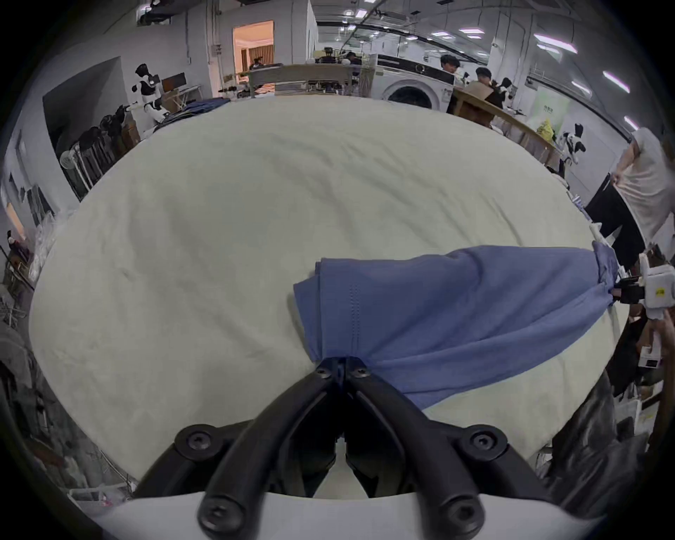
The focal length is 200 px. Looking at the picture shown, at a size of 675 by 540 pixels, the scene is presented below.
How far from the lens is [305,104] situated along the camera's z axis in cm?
47.7

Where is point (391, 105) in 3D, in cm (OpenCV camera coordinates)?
(21.0, -64.2, 58.9)

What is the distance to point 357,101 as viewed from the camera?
1.861ft

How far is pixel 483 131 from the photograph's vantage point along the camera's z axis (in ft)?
2.08

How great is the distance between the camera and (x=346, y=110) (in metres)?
0.43

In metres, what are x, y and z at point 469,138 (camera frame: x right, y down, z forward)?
(0.406, -0.407, 0.439)

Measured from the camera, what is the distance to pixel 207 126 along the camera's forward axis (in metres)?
0.35

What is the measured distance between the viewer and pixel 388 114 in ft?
1.48

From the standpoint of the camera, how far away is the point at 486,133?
2.039 feet

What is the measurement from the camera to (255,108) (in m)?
0.46

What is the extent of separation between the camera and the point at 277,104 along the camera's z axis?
0.48 metres
